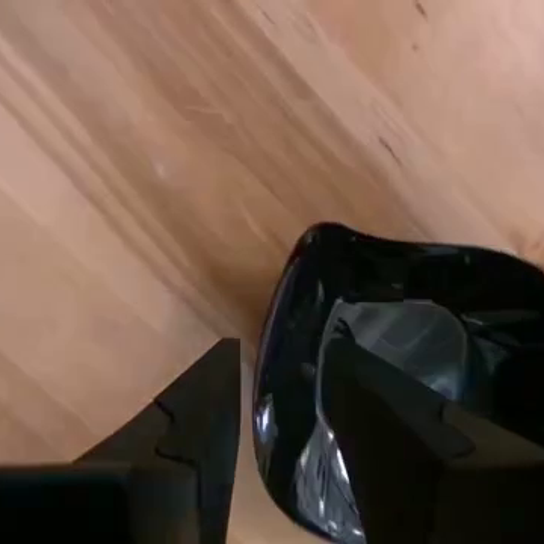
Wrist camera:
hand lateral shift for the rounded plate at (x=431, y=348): 40 millimeters to the right
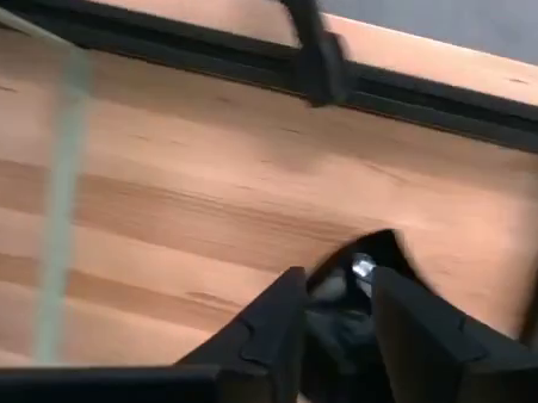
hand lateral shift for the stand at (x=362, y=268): 20 millimeters to the right
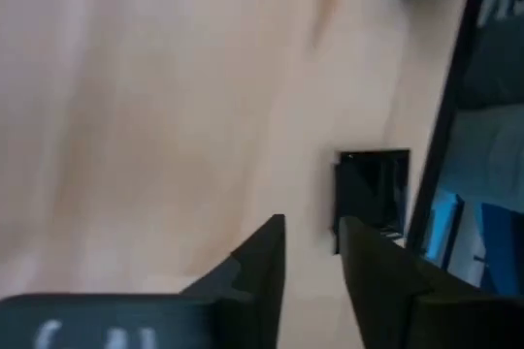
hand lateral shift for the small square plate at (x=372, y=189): 44 millimeters to the right
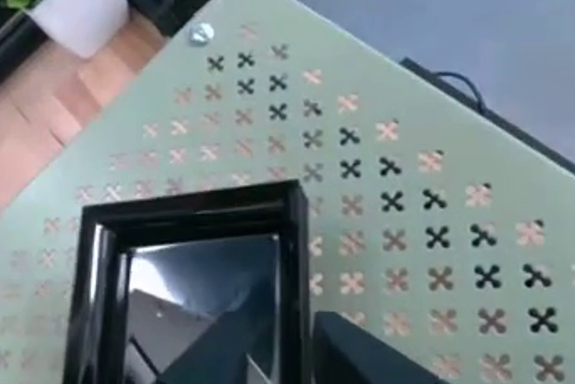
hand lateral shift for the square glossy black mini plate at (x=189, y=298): 23 millimeters to the left
